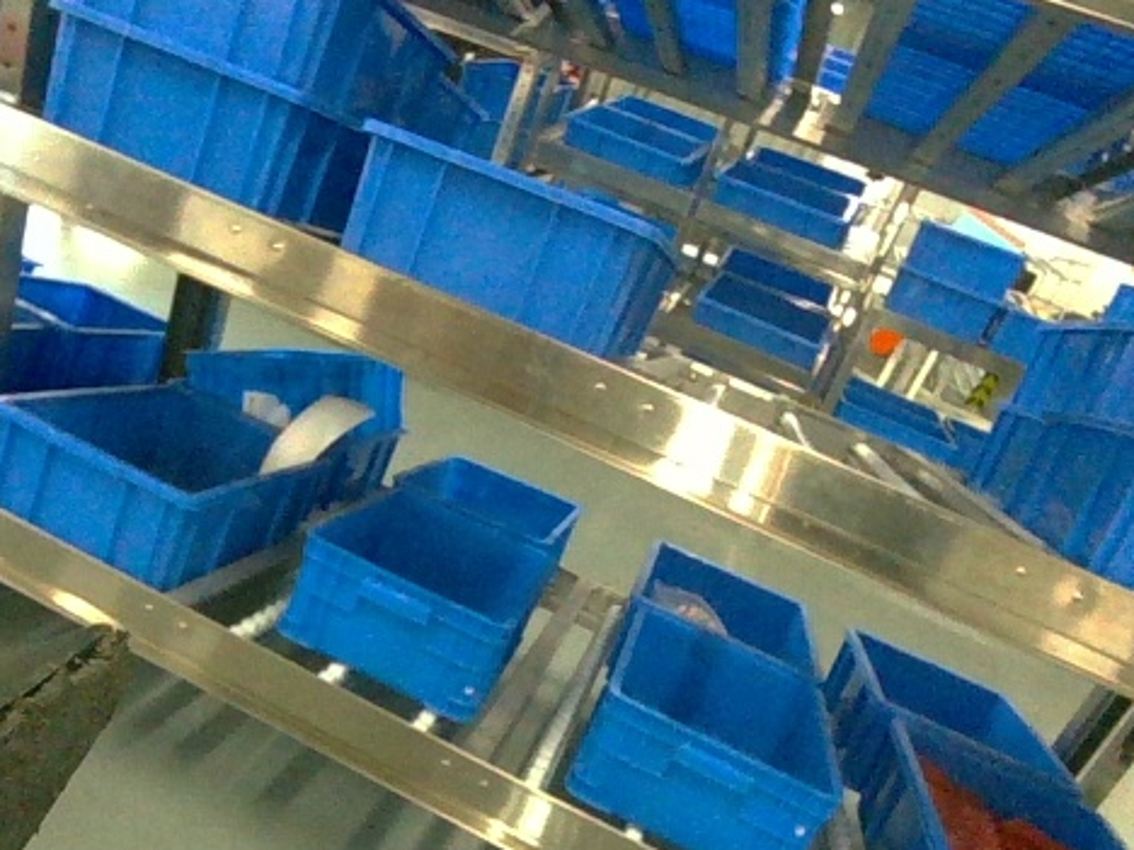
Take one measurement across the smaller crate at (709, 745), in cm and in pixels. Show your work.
Actual span ≈ 30.1 cm
Edge pixels: (605, 693), (834, 809)
Span in pixels = √((834 − 605)² + (809 − 693)²) = 257 px
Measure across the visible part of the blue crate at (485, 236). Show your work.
Actual span ≈ 39.5 cm
Edge pixels: (361, 190), (660, 302)
Span in pixels = √((660 − 361)² + (302 − 190)²) = 319 px
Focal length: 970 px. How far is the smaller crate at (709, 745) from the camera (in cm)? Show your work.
Distance from the camera = focal length × actual span / span in pixels = 970 × 30.1 / 257 = 113.6 cm
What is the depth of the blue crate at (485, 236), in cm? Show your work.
Distance from the camera = focal length × actual span / span in pixels = 970 × 39.5 / 319 = 120.1 cm
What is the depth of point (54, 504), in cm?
132.7
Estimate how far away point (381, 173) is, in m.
1.163
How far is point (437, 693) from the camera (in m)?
1.315
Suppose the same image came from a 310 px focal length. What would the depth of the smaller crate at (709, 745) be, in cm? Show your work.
Distance from the camera = focal length × actual span / span in pixels = 310 × 30.1 / 257 = 36.3 cm
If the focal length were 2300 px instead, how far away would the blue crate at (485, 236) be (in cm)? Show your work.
Distance from the camera = focal length × actual span / span in pixels = 2300 × 39.5 / 319 = 284.8 cm
